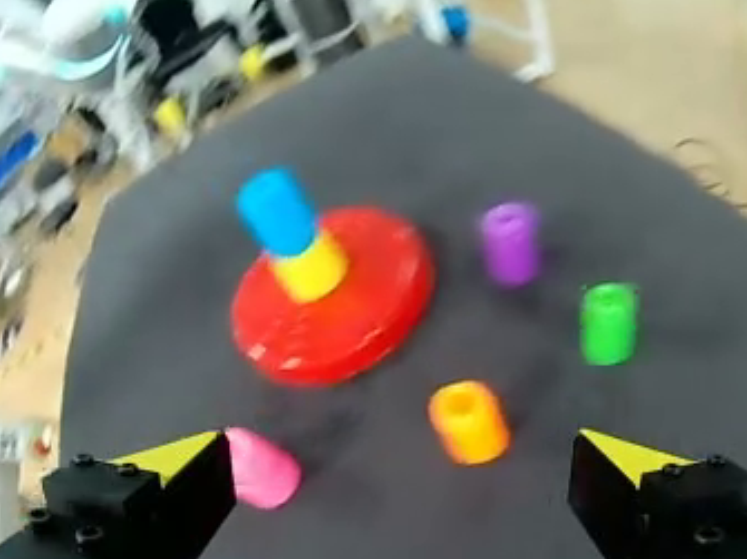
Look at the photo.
Counting pixel columns from the left edge, does the orange cylinder at pixel (467, 413) sit in a lower-numbered column than the green cylinder at pixel (609, 306)?
A. no
B. yes
Answer:
B. yes
Would rotating the camera to the left push the green cylinder at pixel (609, 306) further from the centre of view?
A. yes
B. no
Answer:
A. yes
To push the purple cylinder at pixel (511, 223) off the nearer of the photo's left and right edges, which side of it do I poke, right or left?
A. left
B. right
Answer:
A. left
